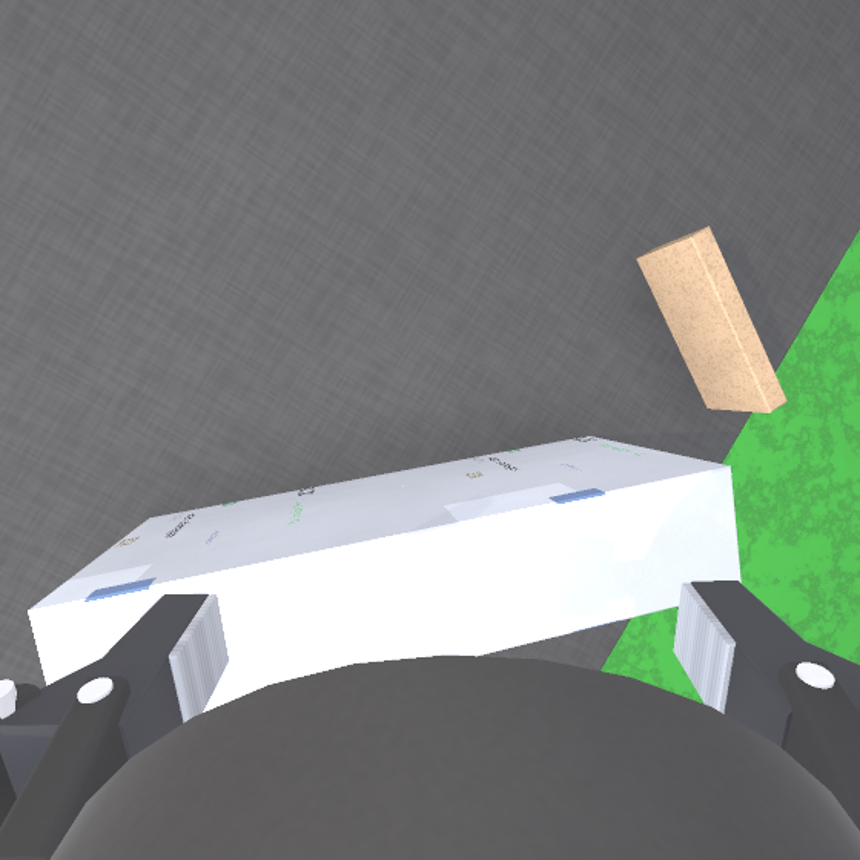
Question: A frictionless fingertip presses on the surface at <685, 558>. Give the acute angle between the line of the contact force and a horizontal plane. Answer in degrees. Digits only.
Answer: 90

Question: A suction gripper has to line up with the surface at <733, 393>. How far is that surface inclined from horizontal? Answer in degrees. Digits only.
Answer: 90

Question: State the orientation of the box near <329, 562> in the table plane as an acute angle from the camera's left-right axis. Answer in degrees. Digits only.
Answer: 9

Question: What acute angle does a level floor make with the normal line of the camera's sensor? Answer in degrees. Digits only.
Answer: 79

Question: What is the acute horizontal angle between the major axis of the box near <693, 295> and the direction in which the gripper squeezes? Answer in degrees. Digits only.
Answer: 62

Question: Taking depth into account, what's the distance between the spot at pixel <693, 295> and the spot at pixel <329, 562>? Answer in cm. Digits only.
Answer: 21.8

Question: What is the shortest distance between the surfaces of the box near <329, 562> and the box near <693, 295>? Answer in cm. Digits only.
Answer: 6.9

